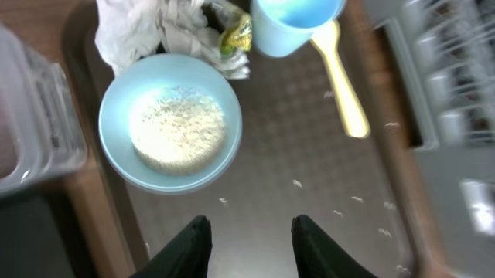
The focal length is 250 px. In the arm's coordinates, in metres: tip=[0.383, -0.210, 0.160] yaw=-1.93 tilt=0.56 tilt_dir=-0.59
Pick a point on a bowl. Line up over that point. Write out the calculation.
Bowl: pixel (164, 70)
Where the gripper would land: (224, 185)
Error right in the image: about -0.058 m
Error up in the image: about 0.107 m
Image right, in the arm's axes = (cos(yaw), sin(yaw)) = (cos(-1.93), sin(-1.93)) = (-0.352, -0.936)
Image up, in the arm's axes = (-sin(yaw), cos(yaw)) = (0.936, -0.352)
Move = error right * image right + error up * image up = -0.058 * (-0.352, -0.936) + 0.107 * (0.936, -0.352) = (0.121, 0.017) m
New position = tip + move = (0.383, -0.210) + (0.121, 0.017) = (0.504, -0.193) m
Distance to move = sqrt(0.121^2 + 0.017^2) = 0.122 m
Lined up already (within 0.02 m)? 0.122 >= 0.02, so no
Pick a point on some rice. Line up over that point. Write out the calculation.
Rice: pixel (178, 127)
Where the gripper would land: (224, 185)
Error right in the image: about -0.048 m
Error up in the image: about 0.059 m
Image right, in the arm's axes = (cos(yaw), sin(yaw)) = (cos(-1.93), sin(-1.93)) = (-0.352, -0.936)
Image up, in the arm's axes = (-sin(yaw), cos(yaw)) = (0.936, -0.352)
Move = error right * image right + error up * image up = -0.048 * (-0.352, -0.936) + 0.059 * (0.936, -0.352) = (0.072, 0.024) m
New position = tip + move = (0.383, -0.210) + (0.072, 0.024) = (0.455, -0.186) m
Distance to move = sqrt(0.072^2 + 0.024^2) = 0.076 m
Lined up already (within 0.02 m)? 0.076 >= 0.02, so no
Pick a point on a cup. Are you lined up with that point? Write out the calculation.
Cup: pixel (302, 20)
Where the gripper would land: (224, 185)
Error right in the image: about 0.062 m
Error up in the image: about 0.148 m
Image right, in the arm's axes = (cos(yaw), sin(yaw)) = (cos(-1.93), sin(-1.93)) = (-0.352, -0.936)
Image up, in the arm's axes = (-sin(yaw), cos(yaw)) = (0.936, -0.352)
Move = error right * image right + error up * image up = 0.062 * (-0.352, -0.936) + 0.148 * (0.936, -0.352) = (0.117, -0.110) m
New position = tip + move = (0.383, -0.210) + (0.117, -0.110) = (0.500, -0.320) m
Distance to move = sqrt(0.117^2 + (-0.110)^2) = 0.161 m
Lined up (within 0.02 m)? 0.161 >= 0.02, so no
